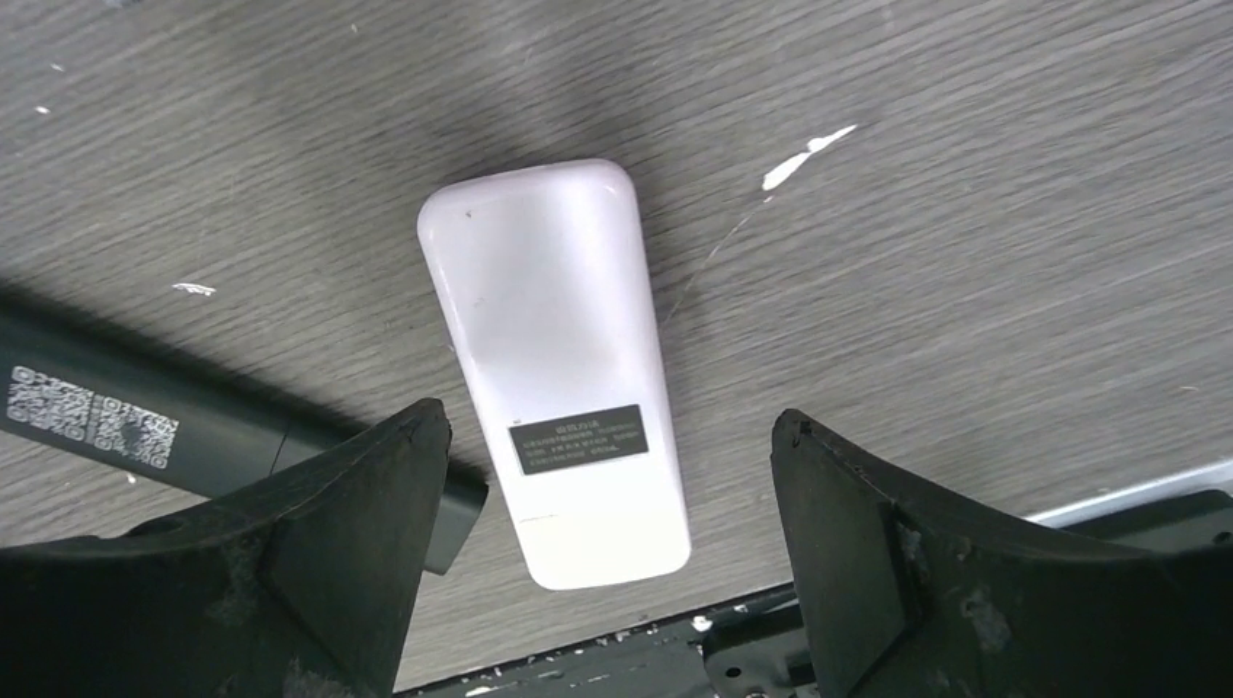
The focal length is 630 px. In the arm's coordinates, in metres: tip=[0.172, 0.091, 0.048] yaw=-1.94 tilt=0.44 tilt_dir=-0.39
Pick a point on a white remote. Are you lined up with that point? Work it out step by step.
White remote: pixel (528, 231)
Going straight down, the gripper lands at: (607, 382)
Offset right in the image ≈ -0.019 m
Offset up in the image ≈ 0.041 m
Image right, in the arm's axes = (cos(yaw), sin(yaw)) = (cos(-1.94), sin(-1.94)) = (-0.361, -0.933)
Image up, in the arm's axes = (-sin(yaw), cos(yaw)) = (0.933, -0.361)
Move = offset right × image right + offset up × image up = -0.019 × (-0.361, -0.933) + 0.041 × (0.933, -0.361) = (0.045, 0.003) m
Goal = tip + move = (0.172, 0.091) + (0.045, 0.003) = (0.217, 0.094) m
Length of the move = √(0.045² + 0.003²) = 0.045 m
Lined up (within 0.02 m)? 0.045 ≥ 0.02, so no
